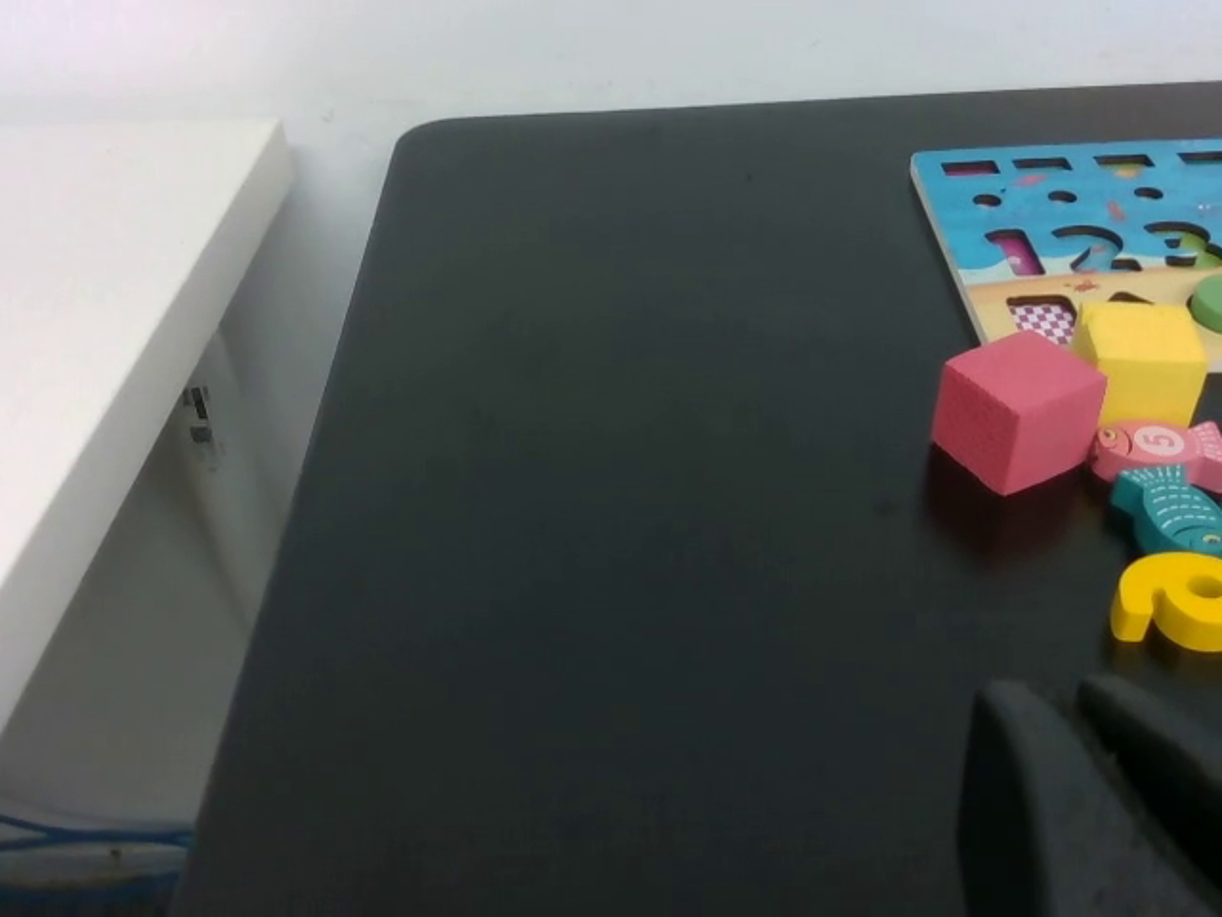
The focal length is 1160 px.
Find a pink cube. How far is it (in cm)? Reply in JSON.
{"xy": [1020, 402], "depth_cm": 38.0}
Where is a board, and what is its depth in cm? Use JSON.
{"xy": [1045, 230], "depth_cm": 52.8}
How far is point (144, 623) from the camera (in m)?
0.835
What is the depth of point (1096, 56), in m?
0.656
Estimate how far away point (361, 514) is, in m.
0.401
